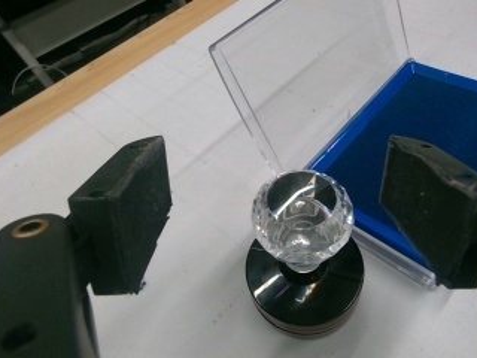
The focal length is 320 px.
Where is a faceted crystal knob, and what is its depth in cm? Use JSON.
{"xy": [301, 205], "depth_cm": 10.7}
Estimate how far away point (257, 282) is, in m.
0.14
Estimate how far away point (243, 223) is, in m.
0.19
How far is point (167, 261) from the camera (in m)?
0.18
